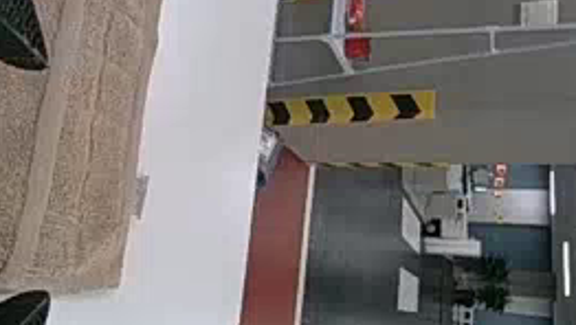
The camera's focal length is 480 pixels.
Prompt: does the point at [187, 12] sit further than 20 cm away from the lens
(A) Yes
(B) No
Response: (A)

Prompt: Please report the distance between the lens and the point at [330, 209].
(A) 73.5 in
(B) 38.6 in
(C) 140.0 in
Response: (C)

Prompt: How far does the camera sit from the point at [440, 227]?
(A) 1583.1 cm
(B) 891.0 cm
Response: (B)

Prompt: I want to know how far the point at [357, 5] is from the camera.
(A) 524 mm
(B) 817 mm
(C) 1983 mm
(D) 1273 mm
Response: (C)

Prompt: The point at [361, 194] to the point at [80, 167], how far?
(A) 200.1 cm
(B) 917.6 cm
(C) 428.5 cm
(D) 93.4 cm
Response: (C)

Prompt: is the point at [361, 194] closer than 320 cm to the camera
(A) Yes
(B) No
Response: (B)

